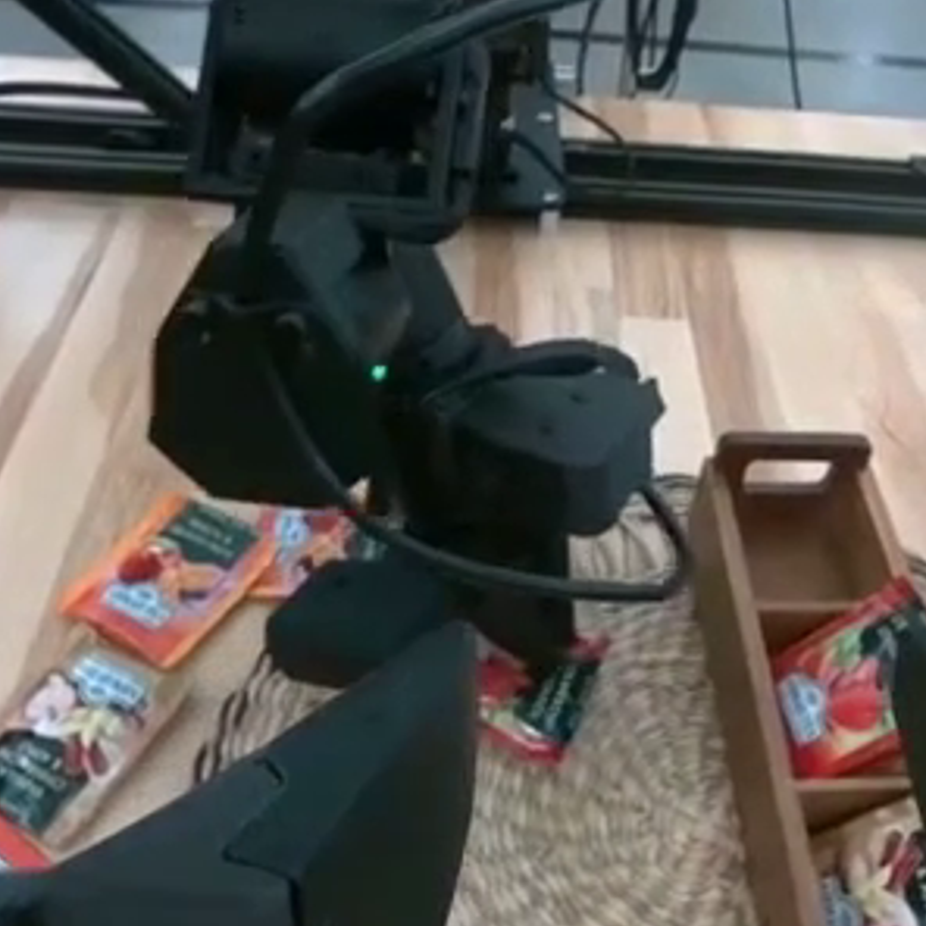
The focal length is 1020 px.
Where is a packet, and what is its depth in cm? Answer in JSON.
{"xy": [161, 589], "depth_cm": 44.0}
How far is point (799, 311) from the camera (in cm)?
63.2
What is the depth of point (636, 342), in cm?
59.7
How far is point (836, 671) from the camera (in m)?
0.38
